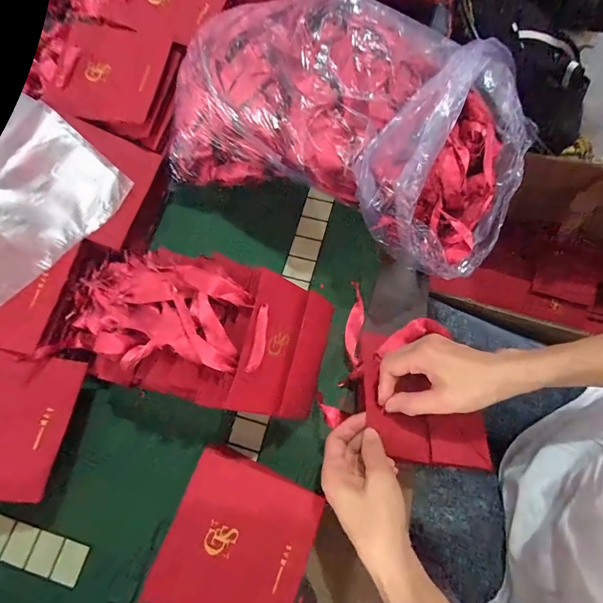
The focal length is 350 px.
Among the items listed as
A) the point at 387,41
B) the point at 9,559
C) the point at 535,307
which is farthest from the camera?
the point at 535,307

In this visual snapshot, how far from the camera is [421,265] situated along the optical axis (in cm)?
41.8

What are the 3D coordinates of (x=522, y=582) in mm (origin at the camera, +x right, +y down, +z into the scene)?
(243, 304, 387)

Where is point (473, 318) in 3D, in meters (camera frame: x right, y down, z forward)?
(0.268, 0.024, 0.530)

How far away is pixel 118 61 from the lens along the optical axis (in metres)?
0.462

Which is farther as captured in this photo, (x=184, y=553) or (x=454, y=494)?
(x=454, y=494)

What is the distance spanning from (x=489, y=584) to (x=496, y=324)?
0.328 m

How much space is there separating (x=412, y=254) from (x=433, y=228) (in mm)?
50

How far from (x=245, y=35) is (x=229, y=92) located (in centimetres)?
6.5

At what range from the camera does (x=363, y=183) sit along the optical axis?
1.166 ft

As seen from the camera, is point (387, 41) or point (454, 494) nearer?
point (387, 41)

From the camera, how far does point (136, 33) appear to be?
46.8 centimetres

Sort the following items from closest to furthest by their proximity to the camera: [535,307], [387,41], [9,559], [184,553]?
1. [387,41]
2. [184,553]
3. [9,559]
4. [535,307]

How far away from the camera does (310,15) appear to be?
0.336 metres

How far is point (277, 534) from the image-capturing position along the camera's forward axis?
0.373m

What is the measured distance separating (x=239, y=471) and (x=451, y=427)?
23.0cm

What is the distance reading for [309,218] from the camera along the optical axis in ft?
1.618

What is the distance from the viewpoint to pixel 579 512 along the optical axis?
320 millimetres

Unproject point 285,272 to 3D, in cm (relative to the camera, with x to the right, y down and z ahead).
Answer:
(-2.1, -4.2, 47.9)

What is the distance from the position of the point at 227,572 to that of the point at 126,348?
24.1cm

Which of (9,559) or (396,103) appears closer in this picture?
(396,103)

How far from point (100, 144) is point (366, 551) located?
52.4 cm

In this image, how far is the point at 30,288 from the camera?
0.408 meters
